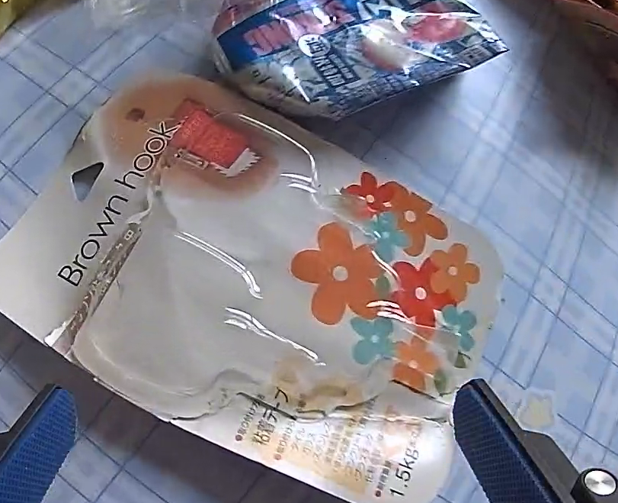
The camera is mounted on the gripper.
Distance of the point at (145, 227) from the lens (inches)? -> 5.9 inches
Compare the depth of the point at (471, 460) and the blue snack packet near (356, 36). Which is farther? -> the blue snack packet near (356, 36)
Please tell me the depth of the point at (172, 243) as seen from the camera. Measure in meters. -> 0.150 meters
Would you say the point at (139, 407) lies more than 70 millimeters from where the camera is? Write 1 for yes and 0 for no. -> 1
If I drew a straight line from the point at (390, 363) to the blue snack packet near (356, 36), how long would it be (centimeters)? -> 12.0 centimeters
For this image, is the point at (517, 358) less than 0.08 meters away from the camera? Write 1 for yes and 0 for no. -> 0
